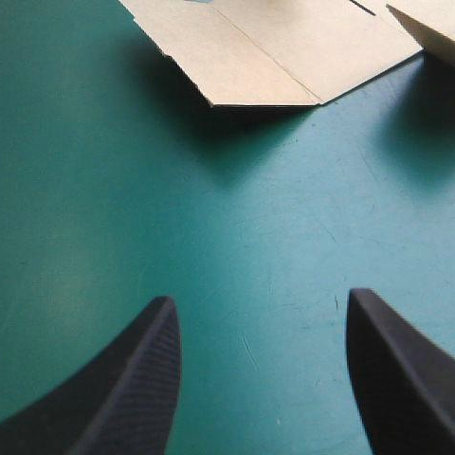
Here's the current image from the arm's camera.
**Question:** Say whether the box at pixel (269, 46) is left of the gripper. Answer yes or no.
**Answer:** No

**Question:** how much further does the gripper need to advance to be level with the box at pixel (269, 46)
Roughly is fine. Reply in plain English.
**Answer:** Close to 32 cm.

